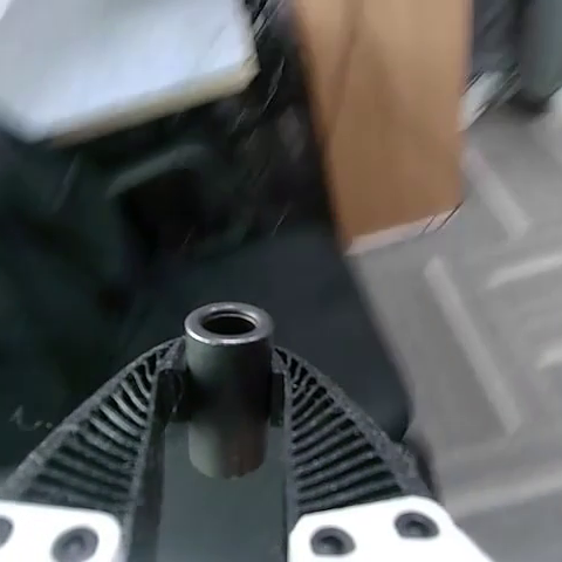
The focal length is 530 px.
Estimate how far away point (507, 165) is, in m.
1.41
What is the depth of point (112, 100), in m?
0.68
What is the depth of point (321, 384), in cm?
11.3
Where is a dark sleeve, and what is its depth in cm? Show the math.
Pixel: (230, 404)
Endpoints: (228, 302), (228, 477)
Span in pixels = 477 - 302 = 175 px
Real span: about 4.3 cm
Distance = focal length * real span / span in pixels = 530 * 4.3 / 175 = 13.0 cm
